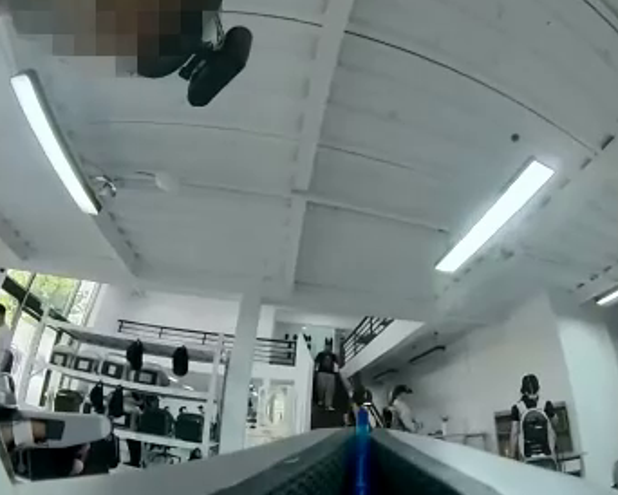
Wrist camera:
Q: How far does the point at (613, 340) lie from the point of view of this shot, in m? Just the number.
A: 2.58
Q: Please verify whether the lens is less than 1.5 metres from the point at (250, 242). Write 1 for yes and 0 for no.
A: 0
Q: Who is nearer to the camera, the point at (398, 313) or the point at (342, 228)?
A: point at (342, 228)
Q: Camera distance of the point at (557, 326), in m? Just the number.
A: 2.58
